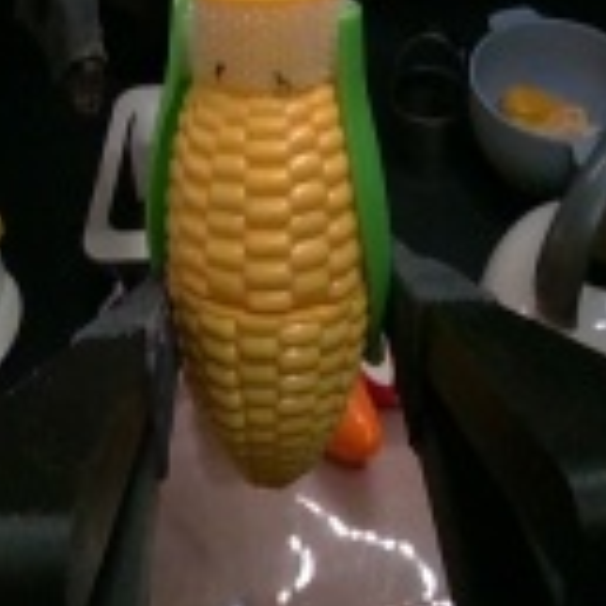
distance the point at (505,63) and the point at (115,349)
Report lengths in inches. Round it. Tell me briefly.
The point at (505,63) and the point at (115,349) are 21 inches apart.
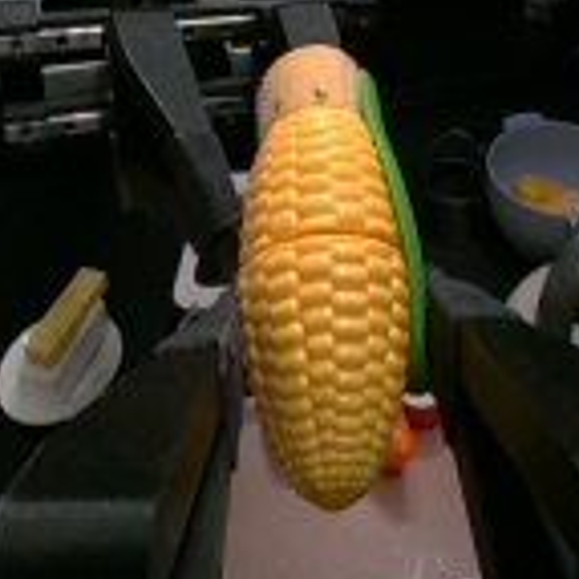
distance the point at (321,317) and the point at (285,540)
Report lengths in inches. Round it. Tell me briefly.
The point at (321,317) and the point at (285,540) are 12 inches apart.
